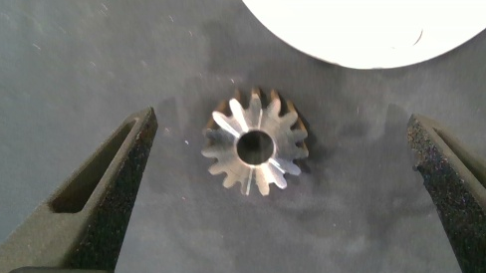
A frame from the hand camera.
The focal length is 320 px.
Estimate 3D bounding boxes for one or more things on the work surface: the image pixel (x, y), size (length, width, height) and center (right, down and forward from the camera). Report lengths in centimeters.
silver metal gear: [259, 144]; [4.0, 4.0, 2.5]; [0.5, 0.0, 13.9] cm

